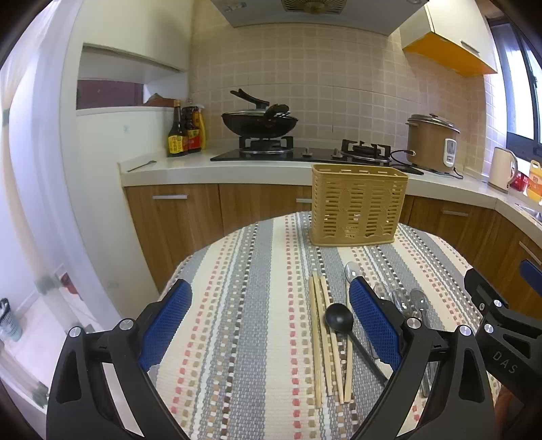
Prompt: Is the counter seen at column 265, row 171 more in the foreground than the black spoon seen at column 339, row 318? Answer yes or no.
Response: No

Prompt: Point column 304, row 126 closer than point column 353, row 317? Answer yes or no.
Response: No

Prompt: What's the depth to point column 214, row 356, in cm?
Response: I'd estimate 19.7 centimetres.

Prompt: Please compute the straight-line distance between the counter seen at column 265, row 171 and the black spoon seen at column 339, row 318. In cm, please.
Response: 41.7 centimetres or so.

Prompt: please estimate depth for point column 361, row 103
In cm, please.
Response: It's about 89.2 centimetres away.

Prompt: Which is more close to camera, point column 280, row 165 or point column 431, row 236?
Response: That's point column 431, row 236.

